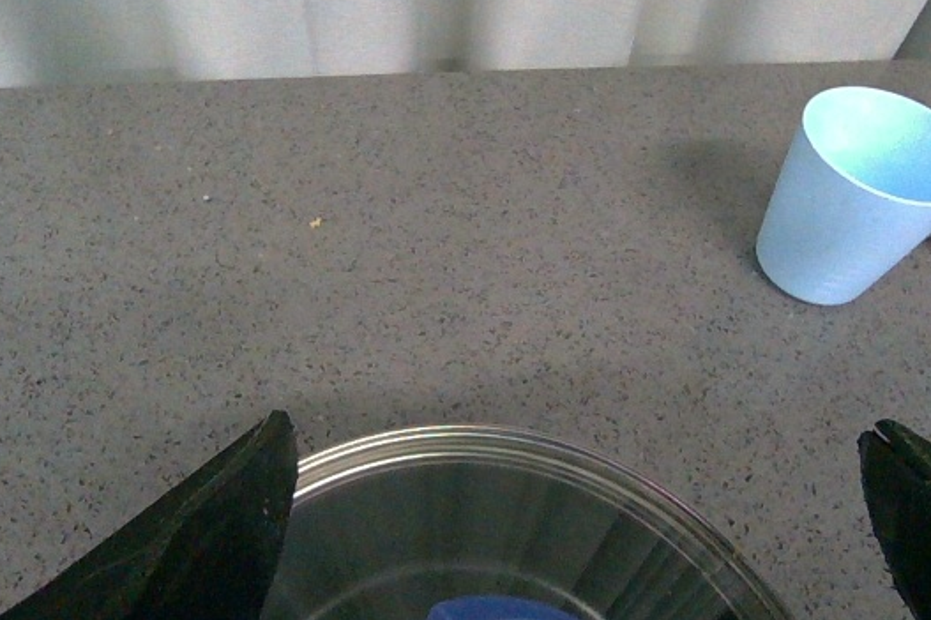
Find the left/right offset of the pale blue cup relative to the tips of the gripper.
0.132 metres right

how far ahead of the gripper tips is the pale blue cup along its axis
0.195 metres

